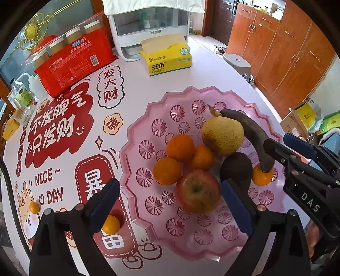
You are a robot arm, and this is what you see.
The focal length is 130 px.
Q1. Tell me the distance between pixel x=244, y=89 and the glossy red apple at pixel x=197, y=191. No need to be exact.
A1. Approx. 0.33 metres

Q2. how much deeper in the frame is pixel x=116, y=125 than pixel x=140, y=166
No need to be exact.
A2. Approx. 0.09 metres

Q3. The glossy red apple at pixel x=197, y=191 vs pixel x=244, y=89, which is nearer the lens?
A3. The glossy red apple at pixel x=197, y=191

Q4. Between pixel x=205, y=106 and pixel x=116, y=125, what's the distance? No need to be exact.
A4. Approx. 0.19 metres

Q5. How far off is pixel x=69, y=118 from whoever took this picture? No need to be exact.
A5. Approx. 0.29 metres

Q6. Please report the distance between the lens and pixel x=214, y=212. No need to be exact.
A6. Approx. 0.18 metres

